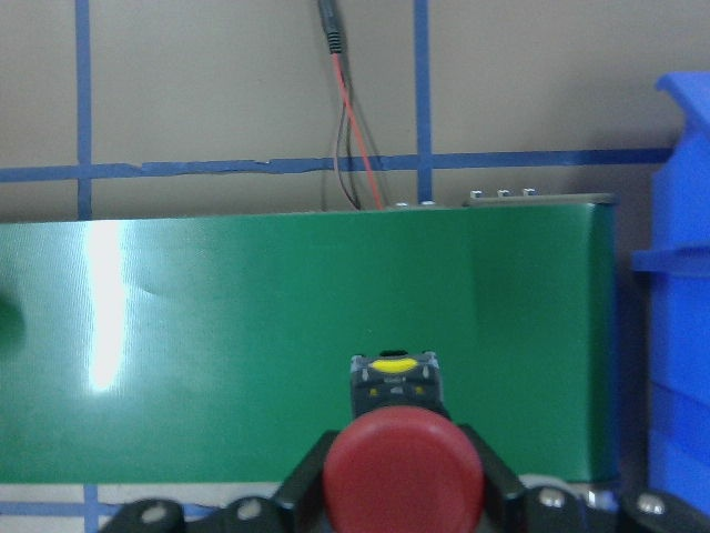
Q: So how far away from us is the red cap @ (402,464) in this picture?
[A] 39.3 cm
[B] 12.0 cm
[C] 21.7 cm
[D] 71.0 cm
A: [B]
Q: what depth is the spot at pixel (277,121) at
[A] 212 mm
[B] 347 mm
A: [B]
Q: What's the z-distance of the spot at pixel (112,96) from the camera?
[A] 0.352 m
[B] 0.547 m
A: [A]
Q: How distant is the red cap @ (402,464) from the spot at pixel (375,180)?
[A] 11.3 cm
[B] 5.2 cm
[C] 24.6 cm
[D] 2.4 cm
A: [C]
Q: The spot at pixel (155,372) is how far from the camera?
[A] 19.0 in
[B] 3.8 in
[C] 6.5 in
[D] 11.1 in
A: [D]
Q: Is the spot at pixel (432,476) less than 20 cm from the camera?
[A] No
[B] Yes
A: [B]
